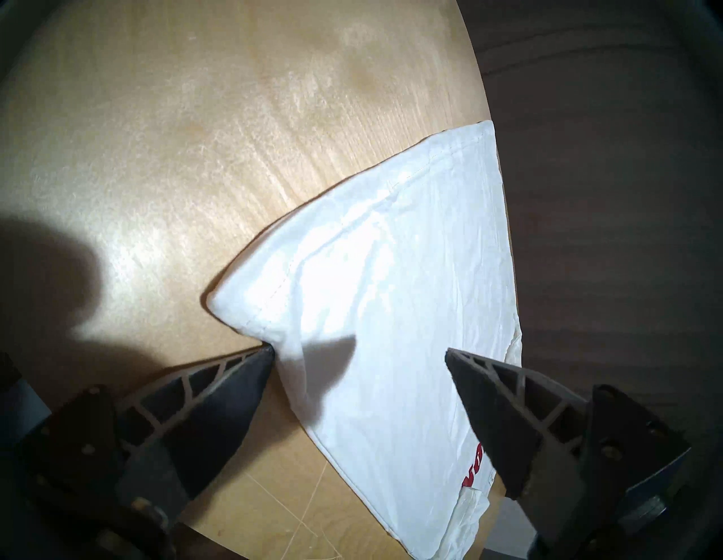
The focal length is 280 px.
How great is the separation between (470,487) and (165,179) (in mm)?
501

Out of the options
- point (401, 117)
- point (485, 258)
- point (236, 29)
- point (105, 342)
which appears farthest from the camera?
point (485, 258)

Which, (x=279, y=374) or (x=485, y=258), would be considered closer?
(x=279, y=374)

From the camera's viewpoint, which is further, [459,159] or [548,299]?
[548,299]

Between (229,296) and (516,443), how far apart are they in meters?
0.103

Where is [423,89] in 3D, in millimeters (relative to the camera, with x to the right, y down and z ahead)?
(60, -170, 230)

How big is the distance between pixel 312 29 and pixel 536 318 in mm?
1324

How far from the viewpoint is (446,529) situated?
11.11 inches

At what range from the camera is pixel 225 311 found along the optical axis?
9.7cm

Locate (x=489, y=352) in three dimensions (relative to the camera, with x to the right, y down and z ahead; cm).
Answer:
(19.6, 10.9, 39.3)

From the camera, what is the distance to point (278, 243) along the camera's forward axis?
11.5 cm

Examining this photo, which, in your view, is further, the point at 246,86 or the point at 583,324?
the point at 583,324

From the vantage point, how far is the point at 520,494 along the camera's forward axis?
2.47 inches

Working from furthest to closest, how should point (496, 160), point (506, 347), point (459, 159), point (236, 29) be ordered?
point (506, 347)
point (496, 160)
point (459, 159)
point (236, 29)

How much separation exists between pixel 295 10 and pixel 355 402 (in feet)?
0.729

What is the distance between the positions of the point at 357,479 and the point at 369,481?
1.5 centimetres

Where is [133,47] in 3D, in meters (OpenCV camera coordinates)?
(-0.078, -0.080, 0.069)

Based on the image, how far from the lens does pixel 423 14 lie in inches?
9.42

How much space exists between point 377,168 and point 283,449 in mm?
164

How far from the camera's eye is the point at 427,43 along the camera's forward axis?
9.54 inches

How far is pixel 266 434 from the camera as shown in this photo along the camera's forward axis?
116mm

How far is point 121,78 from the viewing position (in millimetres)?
68

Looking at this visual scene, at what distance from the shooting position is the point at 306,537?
13.1cm
